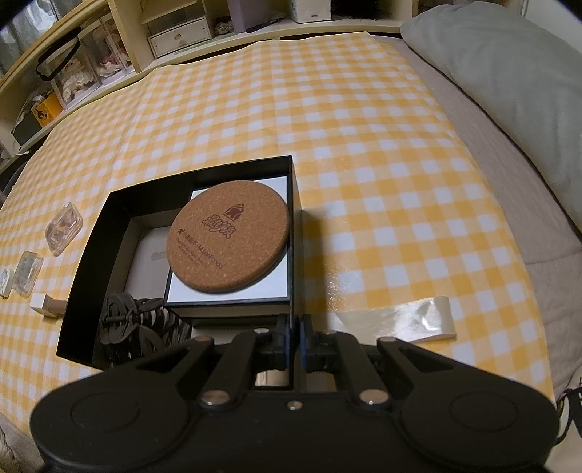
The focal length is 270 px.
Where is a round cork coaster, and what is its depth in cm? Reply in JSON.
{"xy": [229, 235], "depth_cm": 18.6}
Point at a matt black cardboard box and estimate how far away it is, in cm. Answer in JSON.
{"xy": [124, 255], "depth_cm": 24.6}
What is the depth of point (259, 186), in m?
0.207
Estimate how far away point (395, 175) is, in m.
0.267
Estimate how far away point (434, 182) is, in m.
0.257
